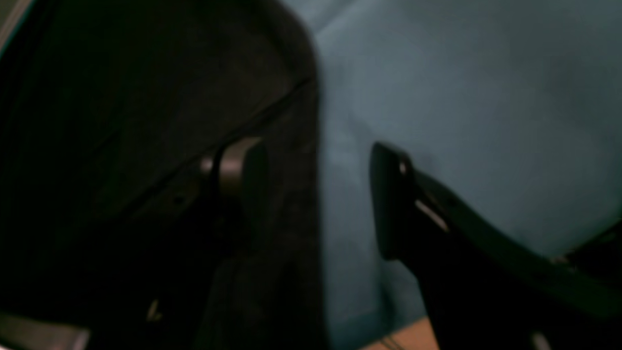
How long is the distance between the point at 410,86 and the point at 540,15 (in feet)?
0.221

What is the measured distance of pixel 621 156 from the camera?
0.110m

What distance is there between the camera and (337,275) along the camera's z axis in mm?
147

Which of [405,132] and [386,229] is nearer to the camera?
[386,229]

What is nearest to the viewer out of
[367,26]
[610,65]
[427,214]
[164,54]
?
[427,214]

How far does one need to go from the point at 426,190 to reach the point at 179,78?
220mm

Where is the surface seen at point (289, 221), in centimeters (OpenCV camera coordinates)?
(-1.2, 2.7, 16.4)

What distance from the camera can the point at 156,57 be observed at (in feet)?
0.802

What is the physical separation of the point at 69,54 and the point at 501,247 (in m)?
0.428

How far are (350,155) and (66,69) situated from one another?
1.131ft

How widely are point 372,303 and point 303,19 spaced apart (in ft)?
0.589

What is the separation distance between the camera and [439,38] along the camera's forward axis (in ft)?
0.486

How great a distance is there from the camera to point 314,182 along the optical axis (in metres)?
0.162

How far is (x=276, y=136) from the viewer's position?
0.178m

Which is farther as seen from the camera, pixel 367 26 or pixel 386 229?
pixel 367 26

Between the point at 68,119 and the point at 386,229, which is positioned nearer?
the point at 386,229

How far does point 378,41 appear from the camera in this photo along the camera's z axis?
0.162 metres

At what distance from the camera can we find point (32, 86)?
1.098 feet

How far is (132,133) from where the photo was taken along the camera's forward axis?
0.238 meters

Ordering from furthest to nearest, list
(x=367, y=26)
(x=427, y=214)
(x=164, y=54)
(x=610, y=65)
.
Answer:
(x=164, y=54) > (x=367, y=26) > (x=610, y=65) > (x=427, y=214)

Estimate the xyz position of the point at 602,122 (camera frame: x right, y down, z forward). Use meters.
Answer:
(0.125, -0.023, 0.114)

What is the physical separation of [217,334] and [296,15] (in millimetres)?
213

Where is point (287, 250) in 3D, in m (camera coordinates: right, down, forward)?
(-0.014, 0.044, 0.162)
